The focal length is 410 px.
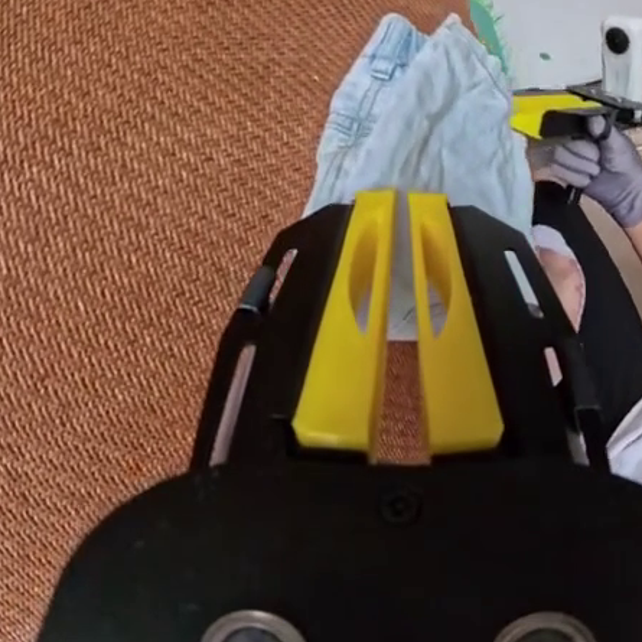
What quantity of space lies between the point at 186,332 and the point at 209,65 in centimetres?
18.8

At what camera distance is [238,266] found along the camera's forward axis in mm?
285

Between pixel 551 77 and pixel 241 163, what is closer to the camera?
pixel 241 163

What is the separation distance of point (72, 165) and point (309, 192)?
18.0 centimetres

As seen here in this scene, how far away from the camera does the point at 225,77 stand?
0.262 meters

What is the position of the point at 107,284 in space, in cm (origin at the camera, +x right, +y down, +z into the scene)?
(-12.7, -1.4, 23.0)

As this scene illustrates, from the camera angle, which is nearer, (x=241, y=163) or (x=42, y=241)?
(x=42, y=241)

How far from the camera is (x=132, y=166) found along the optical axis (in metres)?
0.230

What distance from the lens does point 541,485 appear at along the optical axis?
5.5 cm

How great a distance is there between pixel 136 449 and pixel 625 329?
0.735 metres

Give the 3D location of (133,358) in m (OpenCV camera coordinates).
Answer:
(-0.114, 0.028, 0.242)

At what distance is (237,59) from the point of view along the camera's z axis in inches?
10.51

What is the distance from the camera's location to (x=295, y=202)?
0.312 meters

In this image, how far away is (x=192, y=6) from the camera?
234 millimetres

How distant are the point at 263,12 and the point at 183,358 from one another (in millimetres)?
280

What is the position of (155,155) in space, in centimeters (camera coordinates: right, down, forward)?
(-11.1, -9.9, 23.9)

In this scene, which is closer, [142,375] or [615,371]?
[142,375]

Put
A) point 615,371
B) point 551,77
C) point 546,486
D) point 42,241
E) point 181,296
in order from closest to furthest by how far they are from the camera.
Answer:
1. point 546,486
2. point 42,241
3. point 181,296
4. point 615,371
5. point 551,77

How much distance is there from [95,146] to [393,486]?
246mm

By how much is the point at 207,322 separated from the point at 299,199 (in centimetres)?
12.1

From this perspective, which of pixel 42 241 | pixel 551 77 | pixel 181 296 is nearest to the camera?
pixel 42 241

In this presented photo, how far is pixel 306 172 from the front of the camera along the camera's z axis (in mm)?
316

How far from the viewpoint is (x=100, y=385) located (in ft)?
0.755
